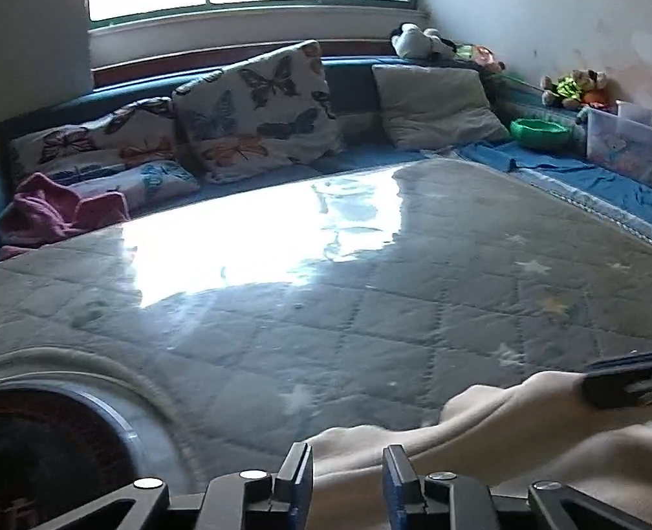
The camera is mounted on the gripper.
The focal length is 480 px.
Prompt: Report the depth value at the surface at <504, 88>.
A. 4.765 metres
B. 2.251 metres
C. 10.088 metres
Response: B. 2.251 metres

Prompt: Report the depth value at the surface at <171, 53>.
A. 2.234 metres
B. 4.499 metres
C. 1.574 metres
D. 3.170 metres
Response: A. 2.234 metres

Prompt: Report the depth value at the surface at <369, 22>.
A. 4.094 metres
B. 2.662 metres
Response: B. 2.662 metres

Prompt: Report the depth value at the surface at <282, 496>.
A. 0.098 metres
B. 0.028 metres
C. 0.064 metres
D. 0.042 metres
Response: A. 0.098 metres

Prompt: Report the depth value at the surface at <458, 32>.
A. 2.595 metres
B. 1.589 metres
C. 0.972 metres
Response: A. 2.595 metres

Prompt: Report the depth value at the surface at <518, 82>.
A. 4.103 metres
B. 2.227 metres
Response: B. 2.227 metres

